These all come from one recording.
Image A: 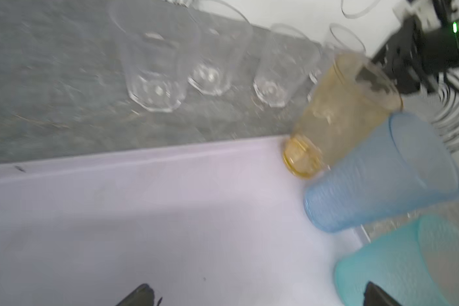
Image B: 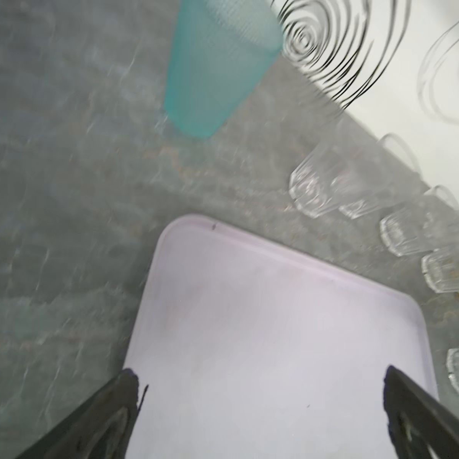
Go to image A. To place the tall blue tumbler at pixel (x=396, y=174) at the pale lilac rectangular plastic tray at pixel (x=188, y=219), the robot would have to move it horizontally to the left in the image.
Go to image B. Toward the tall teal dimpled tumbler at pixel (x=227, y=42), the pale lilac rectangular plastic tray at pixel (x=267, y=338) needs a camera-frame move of 3 centimetres left, 22 centimetres up and 5 centimetres back.
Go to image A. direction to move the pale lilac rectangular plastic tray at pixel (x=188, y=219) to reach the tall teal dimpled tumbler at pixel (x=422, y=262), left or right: right
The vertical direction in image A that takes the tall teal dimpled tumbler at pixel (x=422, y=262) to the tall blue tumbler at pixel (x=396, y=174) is up.
